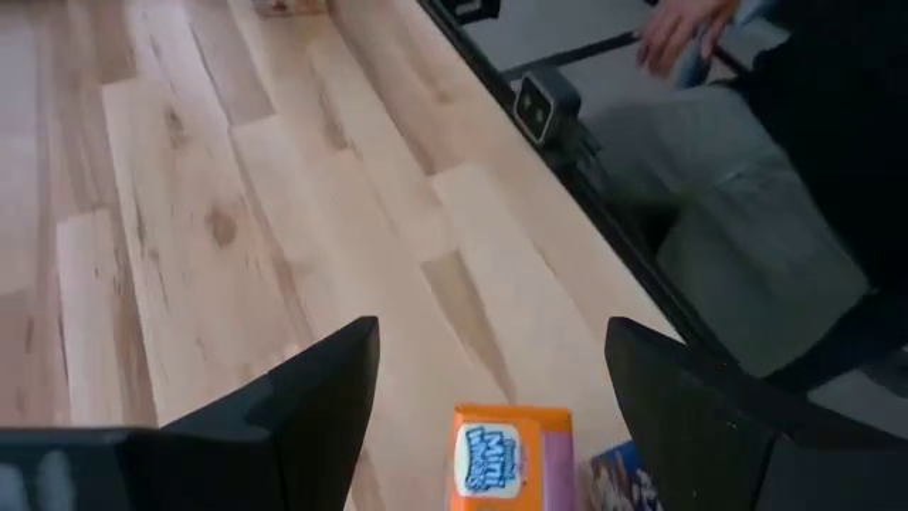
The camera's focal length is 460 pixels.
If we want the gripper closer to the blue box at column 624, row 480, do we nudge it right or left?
right
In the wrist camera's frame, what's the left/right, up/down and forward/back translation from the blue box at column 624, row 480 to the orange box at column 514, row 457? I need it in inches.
left by 2.2; up by 1.3; back by 2.1
